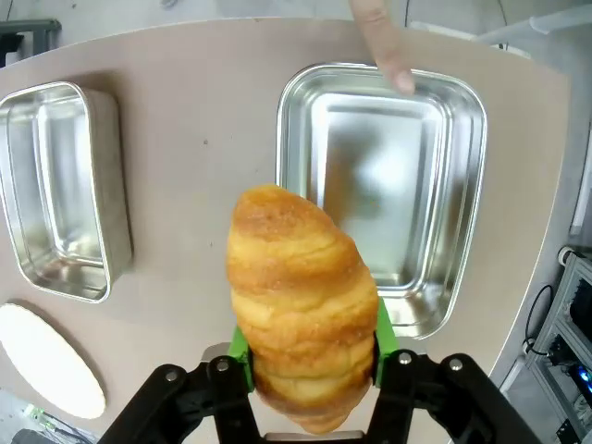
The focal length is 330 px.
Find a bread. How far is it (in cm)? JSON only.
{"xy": [305, 295], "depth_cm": 10.8}
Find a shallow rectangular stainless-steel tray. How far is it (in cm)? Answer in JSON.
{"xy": [389, 161], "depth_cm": 23.9}
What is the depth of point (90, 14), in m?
0.937
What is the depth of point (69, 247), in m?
0.297
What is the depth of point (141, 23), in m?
0.952
